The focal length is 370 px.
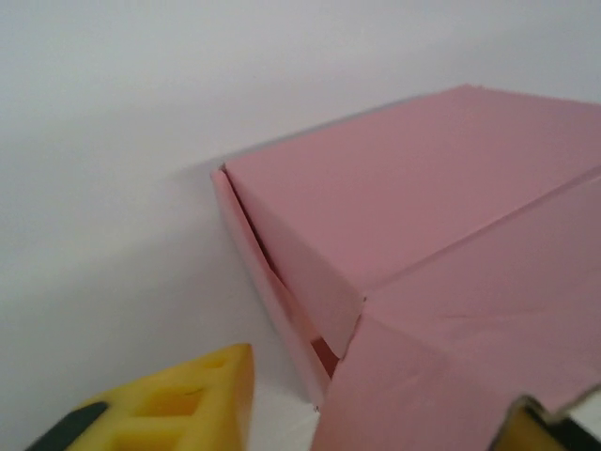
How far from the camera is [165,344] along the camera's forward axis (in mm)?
160

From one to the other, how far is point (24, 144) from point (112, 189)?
2.09 inches

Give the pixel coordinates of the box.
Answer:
[423,188]

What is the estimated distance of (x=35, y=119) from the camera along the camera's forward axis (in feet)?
0.646

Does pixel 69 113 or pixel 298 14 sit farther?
pixel 298 14

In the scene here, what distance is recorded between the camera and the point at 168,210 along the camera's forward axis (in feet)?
0.613

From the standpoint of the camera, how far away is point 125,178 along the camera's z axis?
0.191 metres

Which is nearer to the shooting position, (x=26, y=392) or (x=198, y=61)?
(x=26, y=392)

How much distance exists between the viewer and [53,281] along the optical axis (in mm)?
164

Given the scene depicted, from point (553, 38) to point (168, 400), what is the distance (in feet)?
1.258

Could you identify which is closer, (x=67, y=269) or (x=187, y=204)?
(x=67, y=269)

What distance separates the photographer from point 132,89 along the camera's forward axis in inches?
8.47

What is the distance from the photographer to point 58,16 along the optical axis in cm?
23.0

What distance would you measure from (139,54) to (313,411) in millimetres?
225

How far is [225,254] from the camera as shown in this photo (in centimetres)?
18.2

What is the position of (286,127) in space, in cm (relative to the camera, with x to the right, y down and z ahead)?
(-0.6, -5.9, 22.1)

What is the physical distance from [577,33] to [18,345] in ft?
1.464

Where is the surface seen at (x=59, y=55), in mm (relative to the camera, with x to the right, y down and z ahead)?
(-142, -101, 218)
